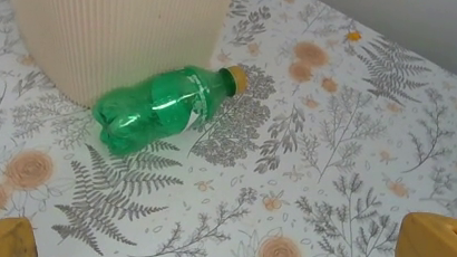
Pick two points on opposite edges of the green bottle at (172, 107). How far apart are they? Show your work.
Real size ~ 5.9 cm
Edge pixels: (161, 74), (181, 130)
Size in the image = sqrt((181 - 161)**2 + (130 - 74)**2) = 59 px
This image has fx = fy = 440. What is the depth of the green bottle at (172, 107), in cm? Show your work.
Depth = focal length * real size / size in the image = 440 * 5.9 / 59 = 44.0 cm
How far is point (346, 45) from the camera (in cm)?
60.5
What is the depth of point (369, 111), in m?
0.524
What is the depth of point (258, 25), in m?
0.604
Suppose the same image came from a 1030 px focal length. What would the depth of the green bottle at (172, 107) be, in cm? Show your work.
Depth = focal length * real size / size in the image = 1030 * 5.9 / 59 = 103.0 cm
